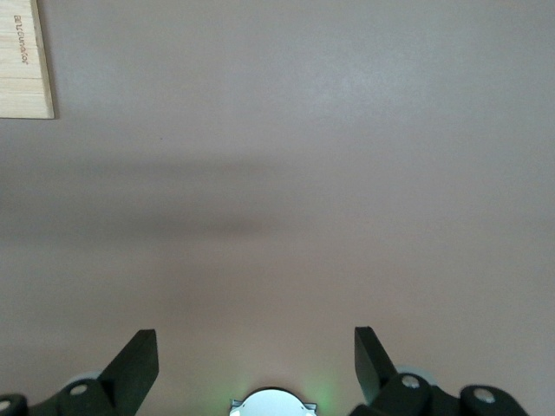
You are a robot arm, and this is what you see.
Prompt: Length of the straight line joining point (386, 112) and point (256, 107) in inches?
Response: Somewhere around 8.5 inches.

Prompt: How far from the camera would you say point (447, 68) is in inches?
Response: The depth is 20.8 inches.

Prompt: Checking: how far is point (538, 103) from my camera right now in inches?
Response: Somewhere near 21.1 inches.

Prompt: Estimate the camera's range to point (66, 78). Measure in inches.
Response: Its depth is about 22.0 inches.

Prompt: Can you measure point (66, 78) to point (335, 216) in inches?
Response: I get 20.3 inches.

